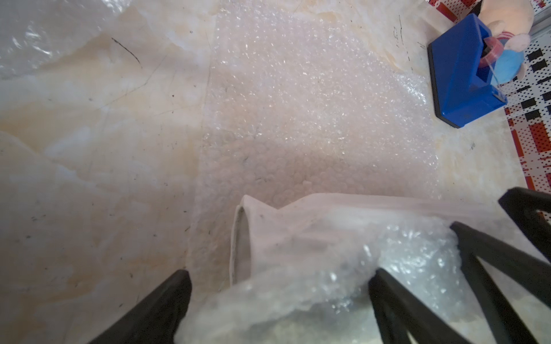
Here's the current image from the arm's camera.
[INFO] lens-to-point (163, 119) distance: 14.2 cm
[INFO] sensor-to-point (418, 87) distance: 30.6 cm
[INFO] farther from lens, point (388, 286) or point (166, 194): point (166, 194)
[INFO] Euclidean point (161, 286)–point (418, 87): 39.2 cm
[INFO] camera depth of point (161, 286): 7.9 cm
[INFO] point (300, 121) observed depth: 19.1 cm
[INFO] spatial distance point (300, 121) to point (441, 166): 23.9 cm
